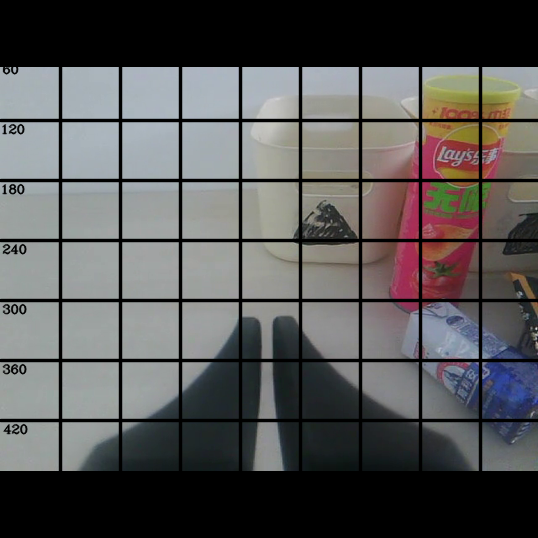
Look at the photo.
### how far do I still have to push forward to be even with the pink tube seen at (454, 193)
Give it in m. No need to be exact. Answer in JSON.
{"value_m": 0.24}

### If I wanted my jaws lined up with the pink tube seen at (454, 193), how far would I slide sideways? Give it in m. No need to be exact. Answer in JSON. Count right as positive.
{"right_m": 0.15}

